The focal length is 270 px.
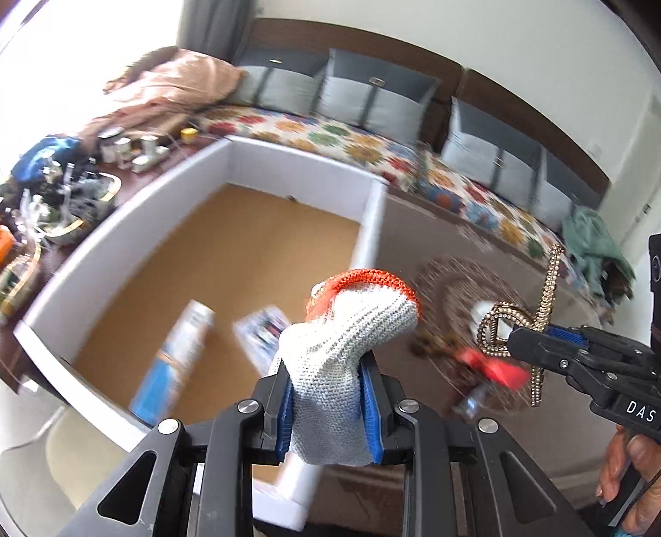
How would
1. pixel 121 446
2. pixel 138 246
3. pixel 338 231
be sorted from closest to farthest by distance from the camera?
pixel 121 446 → pixel 138 246 → pixel 338 231

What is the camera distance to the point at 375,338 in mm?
112

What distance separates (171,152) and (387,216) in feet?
2.343

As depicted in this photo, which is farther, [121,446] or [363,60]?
[363,60]

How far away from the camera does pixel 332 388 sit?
0.301 ft

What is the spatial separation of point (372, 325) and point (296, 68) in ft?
4.914

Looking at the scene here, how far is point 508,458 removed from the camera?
5.0 cm

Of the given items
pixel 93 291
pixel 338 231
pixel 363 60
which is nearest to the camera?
pixel 93 291

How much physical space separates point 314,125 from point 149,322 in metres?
1.134

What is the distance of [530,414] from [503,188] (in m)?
1.202

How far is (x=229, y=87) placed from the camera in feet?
3.521

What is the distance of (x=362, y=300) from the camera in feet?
0.405

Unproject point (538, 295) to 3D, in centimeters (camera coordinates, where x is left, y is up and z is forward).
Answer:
(-53.9, -5.7, 53.5)

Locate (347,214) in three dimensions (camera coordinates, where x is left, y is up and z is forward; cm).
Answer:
(-3.3, 10.4, 50.3)

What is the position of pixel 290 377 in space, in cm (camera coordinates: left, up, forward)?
(1.5, -4.2, 9.6)

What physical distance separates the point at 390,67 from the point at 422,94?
21.8 centimetres

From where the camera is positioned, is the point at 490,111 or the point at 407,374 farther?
the point at 490,111

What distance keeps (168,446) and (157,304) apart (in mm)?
296

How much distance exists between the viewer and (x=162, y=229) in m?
0.355

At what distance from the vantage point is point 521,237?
912mm

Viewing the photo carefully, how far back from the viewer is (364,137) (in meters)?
1.143

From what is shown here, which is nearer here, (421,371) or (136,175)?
(421,371)

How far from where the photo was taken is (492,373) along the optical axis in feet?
0.940
